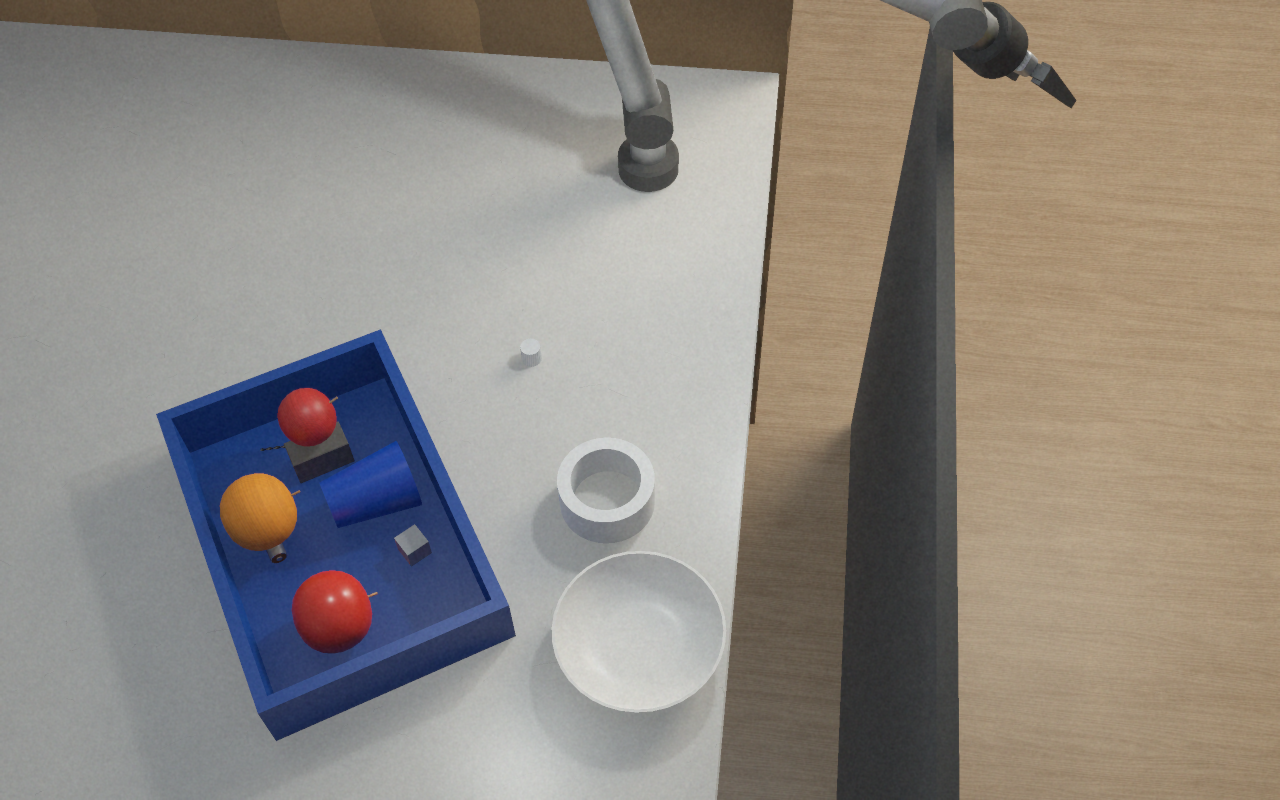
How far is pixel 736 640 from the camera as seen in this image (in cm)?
242.1

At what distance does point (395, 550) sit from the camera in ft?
5.012

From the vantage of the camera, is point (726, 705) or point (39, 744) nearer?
point (39, 744)

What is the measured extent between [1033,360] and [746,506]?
2.126 feet

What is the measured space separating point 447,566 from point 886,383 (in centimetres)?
78.1

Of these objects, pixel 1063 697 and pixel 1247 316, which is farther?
pixel 1247 316

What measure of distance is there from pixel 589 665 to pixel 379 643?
0.221 metres

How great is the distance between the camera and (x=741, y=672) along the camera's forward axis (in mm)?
2388

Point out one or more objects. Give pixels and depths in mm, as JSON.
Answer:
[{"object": "block", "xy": [413, 545], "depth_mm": 1501}]

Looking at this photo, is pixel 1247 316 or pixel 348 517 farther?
pixel 1247 316

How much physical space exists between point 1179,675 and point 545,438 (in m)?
1.335

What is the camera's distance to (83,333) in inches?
66.93

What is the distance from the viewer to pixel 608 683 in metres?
1.434

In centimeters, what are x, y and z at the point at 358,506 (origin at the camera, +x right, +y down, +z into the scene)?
(-29.8, 11.3, 149.7)

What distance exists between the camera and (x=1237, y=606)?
2.438 meters

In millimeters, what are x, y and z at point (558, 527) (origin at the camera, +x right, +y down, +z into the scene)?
(-89, 139, 1543)

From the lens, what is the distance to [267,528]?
145.6 centimetres

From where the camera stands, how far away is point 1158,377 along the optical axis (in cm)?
270.2
